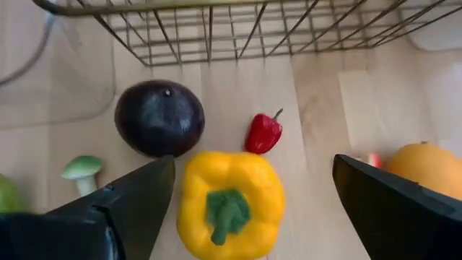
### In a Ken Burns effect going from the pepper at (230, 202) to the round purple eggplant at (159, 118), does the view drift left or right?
Left

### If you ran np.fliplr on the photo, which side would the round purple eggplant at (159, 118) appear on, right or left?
Right

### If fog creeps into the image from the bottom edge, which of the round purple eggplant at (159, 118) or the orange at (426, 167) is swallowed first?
The orange

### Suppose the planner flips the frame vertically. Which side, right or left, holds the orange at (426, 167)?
Right

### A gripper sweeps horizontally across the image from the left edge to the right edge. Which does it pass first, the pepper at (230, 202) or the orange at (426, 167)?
The pepper

